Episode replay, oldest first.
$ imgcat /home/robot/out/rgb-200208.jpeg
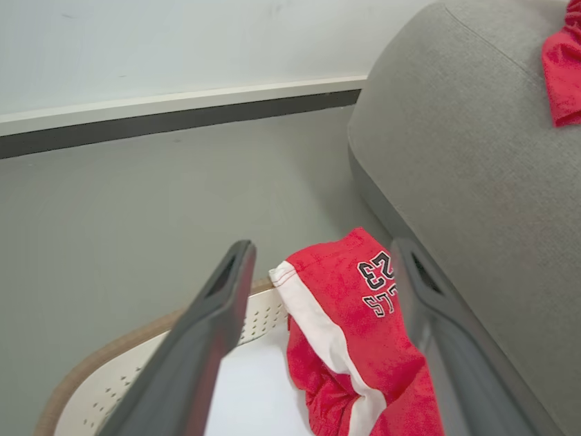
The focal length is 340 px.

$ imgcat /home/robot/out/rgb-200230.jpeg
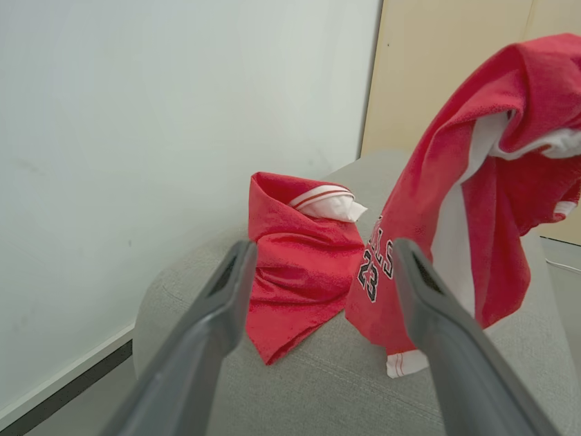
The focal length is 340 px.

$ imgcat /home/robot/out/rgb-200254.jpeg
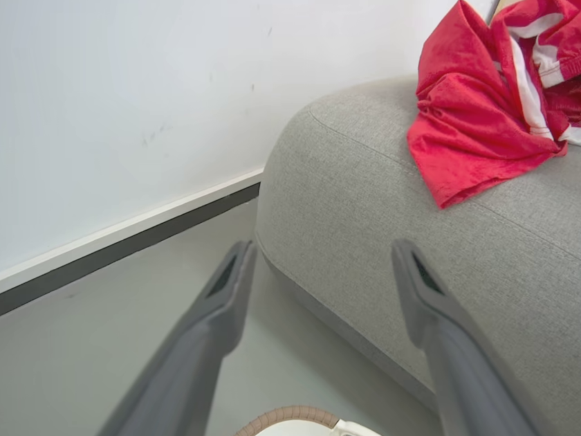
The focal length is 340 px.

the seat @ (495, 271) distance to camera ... 290 mm.
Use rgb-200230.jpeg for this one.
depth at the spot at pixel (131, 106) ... 611 mm.
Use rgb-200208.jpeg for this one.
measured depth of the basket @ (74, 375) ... 242 mm.
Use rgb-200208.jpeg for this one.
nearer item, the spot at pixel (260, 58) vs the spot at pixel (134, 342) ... The spot at pixel (134, 342).
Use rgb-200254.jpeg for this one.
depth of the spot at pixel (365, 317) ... 405 mm.
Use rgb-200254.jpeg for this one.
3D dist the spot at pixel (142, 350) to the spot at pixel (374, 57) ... 846 mm.
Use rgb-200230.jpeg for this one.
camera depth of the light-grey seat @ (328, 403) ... 334 mm.
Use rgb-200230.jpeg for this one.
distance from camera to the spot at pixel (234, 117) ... 851 mm.
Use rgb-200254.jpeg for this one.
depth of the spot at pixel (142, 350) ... 486 mm.
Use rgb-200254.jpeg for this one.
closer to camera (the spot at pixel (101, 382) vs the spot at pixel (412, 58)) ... The spot at pixel (101, 382).
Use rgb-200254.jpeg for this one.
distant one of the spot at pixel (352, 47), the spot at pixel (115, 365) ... The spot at pixel (352, 47).
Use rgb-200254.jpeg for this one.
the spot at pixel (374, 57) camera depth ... 874 mm.
